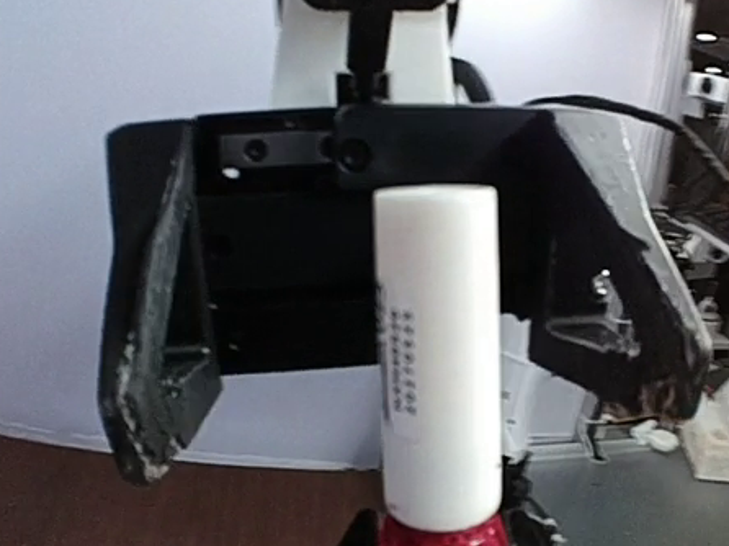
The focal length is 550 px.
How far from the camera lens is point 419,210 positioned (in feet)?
0.205

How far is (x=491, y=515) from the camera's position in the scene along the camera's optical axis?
2.80 inches

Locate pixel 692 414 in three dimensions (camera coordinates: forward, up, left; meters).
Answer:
(0.073, -0.023, -0.050)

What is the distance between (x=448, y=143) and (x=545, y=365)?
6.0 centimetres

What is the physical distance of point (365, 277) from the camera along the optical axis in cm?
14.0

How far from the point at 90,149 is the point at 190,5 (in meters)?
0.209

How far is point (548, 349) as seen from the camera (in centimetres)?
12.9

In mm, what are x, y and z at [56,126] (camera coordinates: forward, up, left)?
(598, 174, 387)

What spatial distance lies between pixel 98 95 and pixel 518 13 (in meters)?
0.523

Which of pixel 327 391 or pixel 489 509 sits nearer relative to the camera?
pixel 489 509

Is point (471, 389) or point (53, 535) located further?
point (53, 535)

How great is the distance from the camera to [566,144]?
0.109 metres

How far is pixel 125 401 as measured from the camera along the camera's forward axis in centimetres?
6.2

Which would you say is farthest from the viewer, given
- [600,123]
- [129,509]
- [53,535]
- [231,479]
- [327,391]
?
[327,391]

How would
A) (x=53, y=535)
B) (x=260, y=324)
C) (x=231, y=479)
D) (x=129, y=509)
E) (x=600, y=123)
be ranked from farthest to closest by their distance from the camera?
(x=231, y=479) → (x=129, y=509) → (x=53, y=535) → (x=260, y=324) → (x=600, y=123)

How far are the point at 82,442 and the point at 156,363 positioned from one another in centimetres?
73.8

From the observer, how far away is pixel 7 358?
0.670 metres

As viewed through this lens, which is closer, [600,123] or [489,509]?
[489,509]

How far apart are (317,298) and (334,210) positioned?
2.2cm

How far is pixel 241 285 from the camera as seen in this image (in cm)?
13.8

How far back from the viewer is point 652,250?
84 mm

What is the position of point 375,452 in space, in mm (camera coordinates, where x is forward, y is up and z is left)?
(782, -263, -12)

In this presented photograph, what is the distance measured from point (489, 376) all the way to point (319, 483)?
2.185 feet
